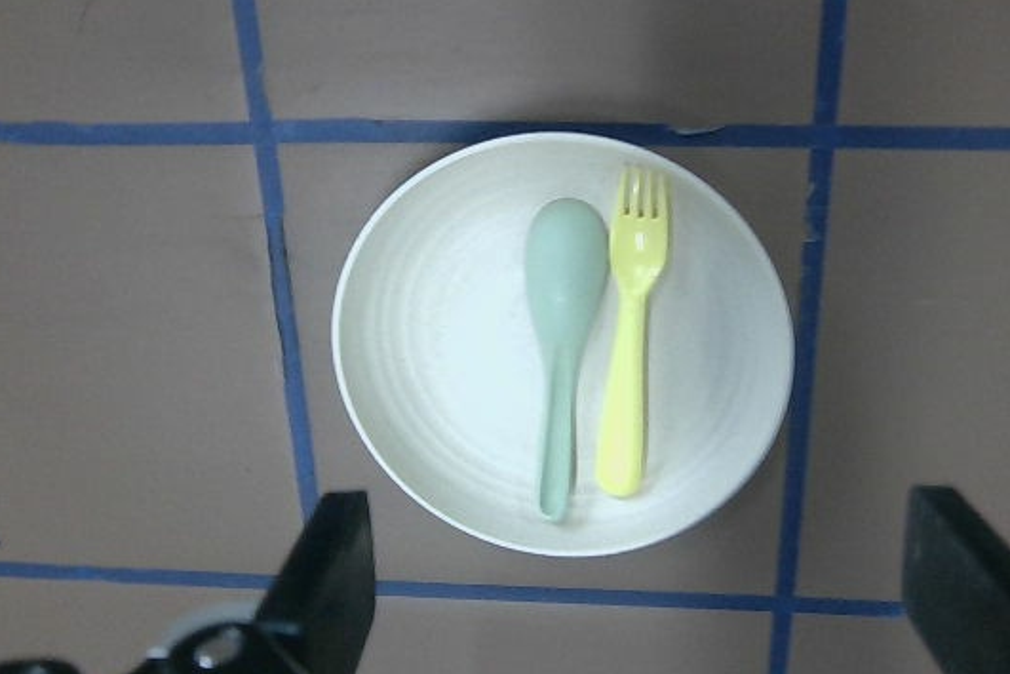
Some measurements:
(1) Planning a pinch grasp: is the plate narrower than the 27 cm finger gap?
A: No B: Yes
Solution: B: Yes
